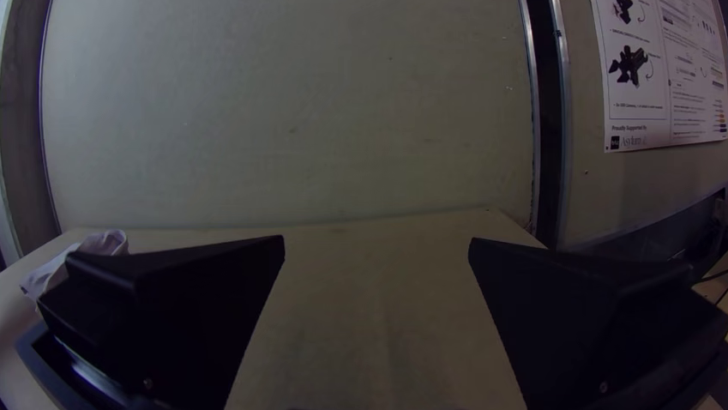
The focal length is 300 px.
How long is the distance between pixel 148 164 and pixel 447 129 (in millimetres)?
681

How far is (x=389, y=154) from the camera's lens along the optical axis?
1.820 ft

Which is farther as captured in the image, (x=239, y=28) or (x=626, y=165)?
(x=626, y=165)

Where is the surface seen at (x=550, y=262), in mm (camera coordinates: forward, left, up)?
(61, -45, -15)

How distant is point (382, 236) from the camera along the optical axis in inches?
19.38

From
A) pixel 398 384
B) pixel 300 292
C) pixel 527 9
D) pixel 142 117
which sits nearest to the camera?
pixel 398 384

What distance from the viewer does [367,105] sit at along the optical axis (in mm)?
529

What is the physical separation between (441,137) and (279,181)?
33.0cm

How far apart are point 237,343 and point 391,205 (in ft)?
1.698

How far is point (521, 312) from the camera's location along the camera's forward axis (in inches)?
2.81

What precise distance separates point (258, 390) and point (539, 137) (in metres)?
0.640

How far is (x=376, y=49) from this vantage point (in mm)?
497

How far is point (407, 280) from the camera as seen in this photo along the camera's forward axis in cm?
35.5

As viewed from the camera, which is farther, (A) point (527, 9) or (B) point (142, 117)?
(B) point (142, 117)

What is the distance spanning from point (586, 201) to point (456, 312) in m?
0.540

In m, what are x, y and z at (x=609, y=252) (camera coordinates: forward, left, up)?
(0.611, -0.682, -0.161)

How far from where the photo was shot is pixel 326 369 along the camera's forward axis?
0.228 meters

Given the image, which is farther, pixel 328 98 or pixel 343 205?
pixel 343 205

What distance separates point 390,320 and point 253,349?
14.1 centimetres

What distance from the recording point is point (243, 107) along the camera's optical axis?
53.0cm

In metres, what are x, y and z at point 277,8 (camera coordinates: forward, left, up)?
(0.472, 0.179, 0.384)

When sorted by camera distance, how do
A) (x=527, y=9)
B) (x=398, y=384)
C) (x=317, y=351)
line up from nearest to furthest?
(x=398, y=384), (x=317, y=351), (x=527, y=9)

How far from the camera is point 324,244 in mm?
478
